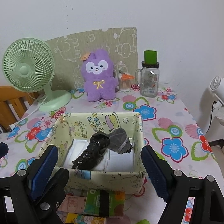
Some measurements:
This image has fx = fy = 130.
1. Figure out the depth difference between the spot at x=56, y=94 and the closer patterned box at x=100, y=175
Tell me briefly.
Approximately 15.9 in.
2. Depth order question: does the spot at x=85, y=214 come after the spot at x=95, y=46 going away from the camera? Yes or no?
no
3. Length of the straight line joining the patterned box at x=100, y=175 and the spot at x=85, y=214? Tell me briefly.
Roughly 4.1 in.
